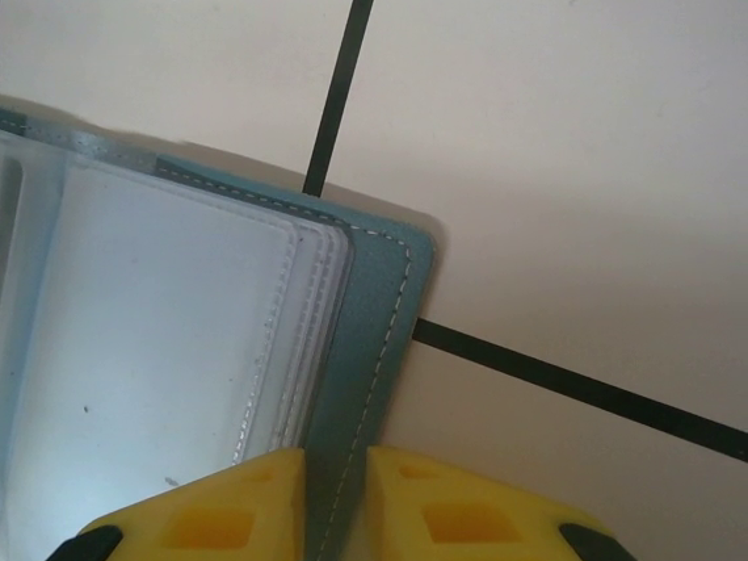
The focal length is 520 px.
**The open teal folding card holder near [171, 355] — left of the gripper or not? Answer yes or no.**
yes

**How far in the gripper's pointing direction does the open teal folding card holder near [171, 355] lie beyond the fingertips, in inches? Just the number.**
0.4

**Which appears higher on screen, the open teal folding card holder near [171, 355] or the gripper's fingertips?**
the open teal folding card holder near [171, 355]

